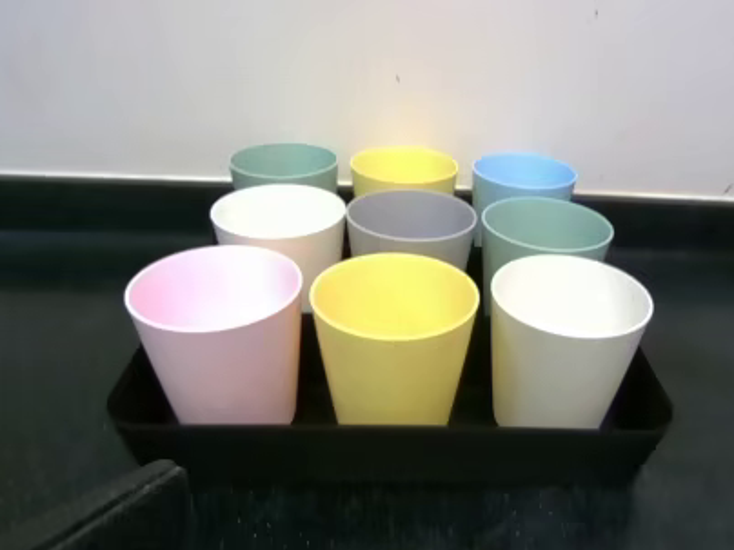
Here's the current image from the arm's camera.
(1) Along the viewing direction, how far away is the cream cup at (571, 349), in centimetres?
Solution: 25.0 cm
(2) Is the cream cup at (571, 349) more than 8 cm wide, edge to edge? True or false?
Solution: false
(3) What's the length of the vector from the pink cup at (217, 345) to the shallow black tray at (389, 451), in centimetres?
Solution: 8.8 cm
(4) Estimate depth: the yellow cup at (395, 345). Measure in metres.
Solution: 0.239 m
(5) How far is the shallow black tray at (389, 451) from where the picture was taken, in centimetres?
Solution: 26.8 cm
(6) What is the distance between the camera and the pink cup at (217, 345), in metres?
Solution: 0.242 m
